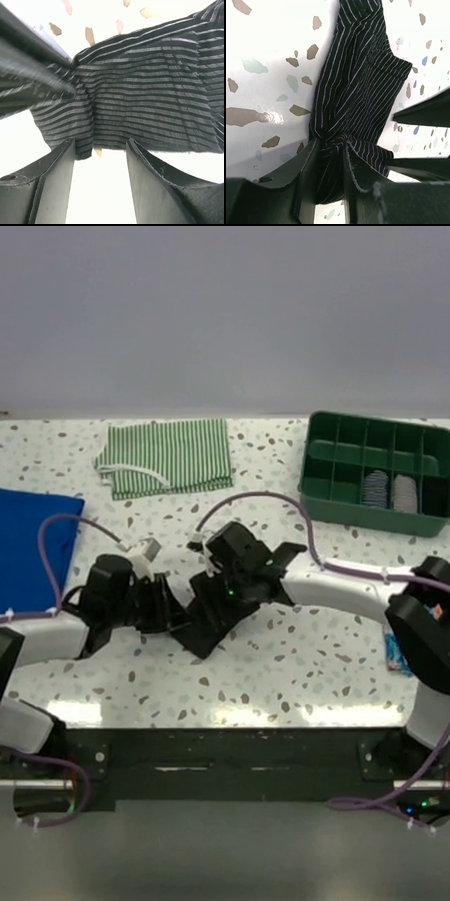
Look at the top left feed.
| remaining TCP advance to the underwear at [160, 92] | 2.0cm |
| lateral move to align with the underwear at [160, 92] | right by 4.4cm |
